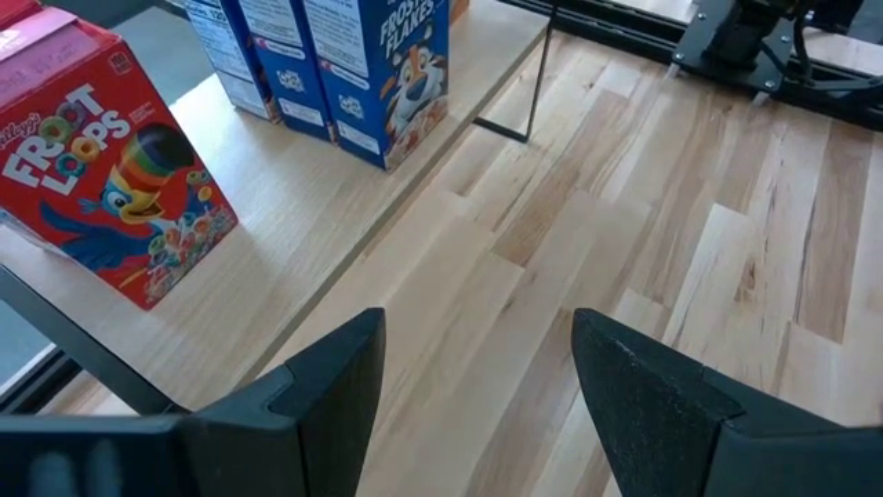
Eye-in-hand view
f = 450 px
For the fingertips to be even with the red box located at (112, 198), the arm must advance 10 cm.
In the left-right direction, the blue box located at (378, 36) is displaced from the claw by 4 cm left.
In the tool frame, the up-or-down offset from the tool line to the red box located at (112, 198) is 1 cm up.
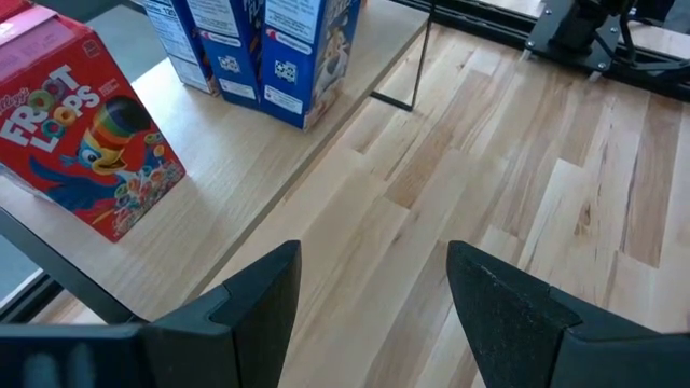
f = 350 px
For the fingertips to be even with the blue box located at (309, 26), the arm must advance 15 cm.
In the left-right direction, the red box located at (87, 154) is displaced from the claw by 16 cm left.
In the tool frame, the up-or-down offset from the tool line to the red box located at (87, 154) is 1 cm up.
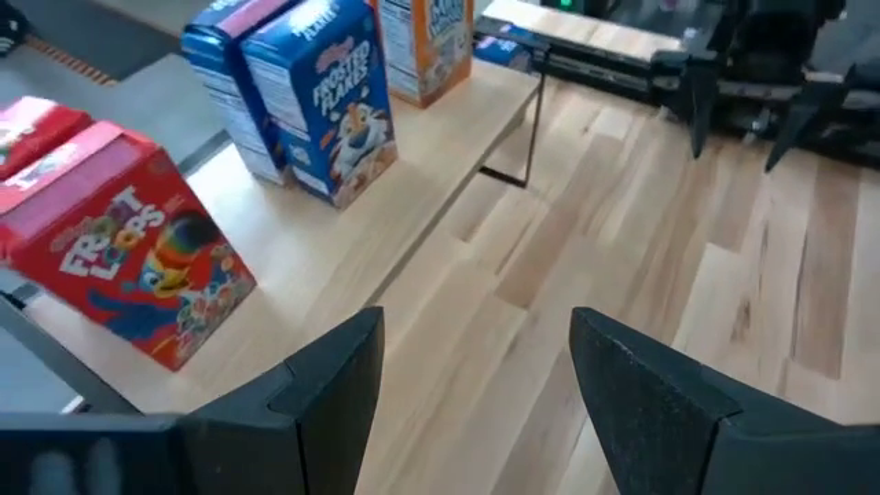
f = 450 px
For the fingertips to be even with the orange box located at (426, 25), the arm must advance 28 cm.
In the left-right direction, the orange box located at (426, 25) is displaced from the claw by 2 cm left.
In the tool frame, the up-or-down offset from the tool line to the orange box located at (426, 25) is 10 cm up.
